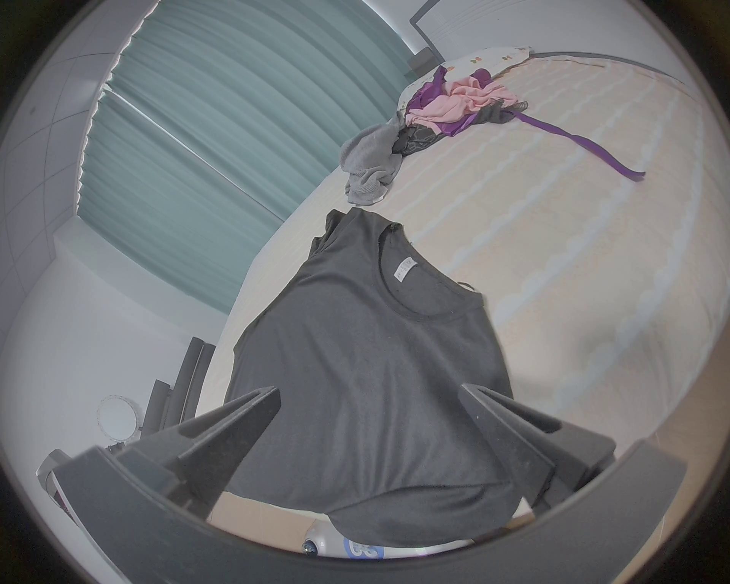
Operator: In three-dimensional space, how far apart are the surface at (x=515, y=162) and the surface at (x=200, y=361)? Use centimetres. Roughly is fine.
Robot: 270
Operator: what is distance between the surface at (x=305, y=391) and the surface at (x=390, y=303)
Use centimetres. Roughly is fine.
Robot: 16
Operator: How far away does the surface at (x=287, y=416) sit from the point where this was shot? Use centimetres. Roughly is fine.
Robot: 25
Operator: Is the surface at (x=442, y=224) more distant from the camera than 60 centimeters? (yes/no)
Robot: No
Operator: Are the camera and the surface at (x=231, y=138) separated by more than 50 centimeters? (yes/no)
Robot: Yes
